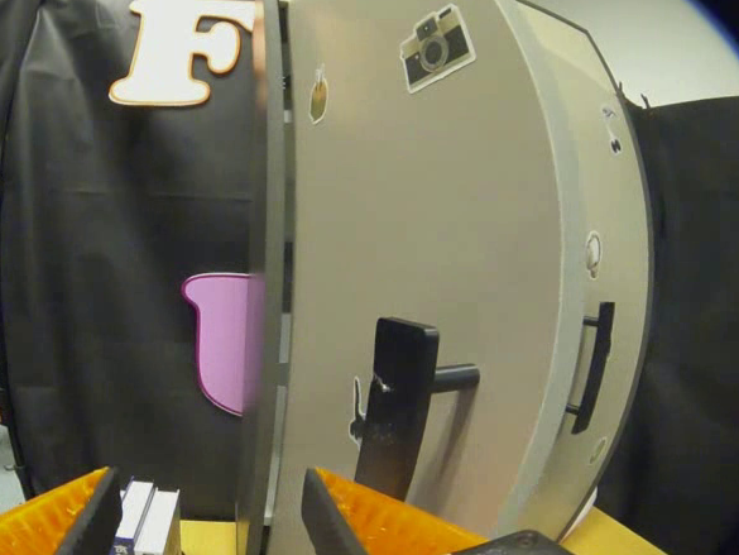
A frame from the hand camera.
Distance from camera to the point at <195, 37>: does it exceed 13 in? yes
Distance from camera to the point at <6, 483>: does it exceed 9.1 in? yes
Distance from camera to the point at <149, 345>: does it exceed 30 in? no
Distance from camera to the point at <161, 138>: does it exceed 11 in? yes
Distance from camera to the point at <12, 353>: does it exceed 10 in? yes
